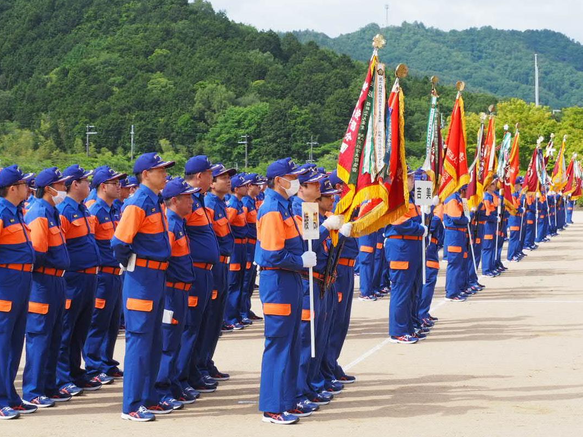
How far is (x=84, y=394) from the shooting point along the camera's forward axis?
901 cm

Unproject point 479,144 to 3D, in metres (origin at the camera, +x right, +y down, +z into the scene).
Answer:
(3.91, -1.55, 18.43)

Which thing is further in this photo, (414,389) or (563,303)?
(563,303)

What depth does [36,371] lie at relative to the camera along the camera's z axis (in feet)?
27.3

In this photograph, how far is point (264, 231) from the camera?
7.79m

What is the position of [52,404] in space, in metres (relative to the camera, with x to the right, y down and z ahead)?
(-2.26, 1.76, 8.40)

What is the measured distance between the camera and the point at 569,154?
73.4 m

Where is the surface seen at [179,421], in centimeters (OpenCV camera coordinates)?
(-99, 179, 783)

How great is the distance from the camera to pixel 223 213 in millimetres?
11564

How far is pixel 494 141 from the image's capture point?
1877 cm

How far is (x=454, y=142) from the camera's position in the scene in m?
15.6

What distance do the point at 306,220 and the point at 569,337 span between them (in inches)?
241

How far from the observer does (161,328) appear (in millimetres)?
8002

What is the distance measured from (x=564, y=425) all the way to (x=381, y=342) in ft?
15.2

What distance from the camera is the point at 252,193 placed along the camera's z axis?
16.3 meters

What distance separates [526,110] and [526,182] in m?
52.9

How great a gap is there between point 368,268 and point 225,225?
19.9 feet

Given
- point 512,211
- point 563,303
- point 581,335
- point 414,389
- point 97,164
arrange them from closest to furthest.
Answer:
point 414,389 < point 581,335 < point 563,303 < point 512,211 < point 97,164

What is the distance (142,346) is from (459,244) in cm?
933

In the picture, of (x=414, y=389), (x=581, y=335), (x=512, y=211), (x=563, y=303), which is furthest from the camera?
(x=512, y=211)

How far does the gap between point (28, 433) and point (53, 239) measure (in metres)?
1.92

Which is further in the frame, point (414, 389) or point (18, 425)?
point (414, 389)

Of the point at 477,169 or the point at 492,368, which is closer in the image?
the point at 492,368
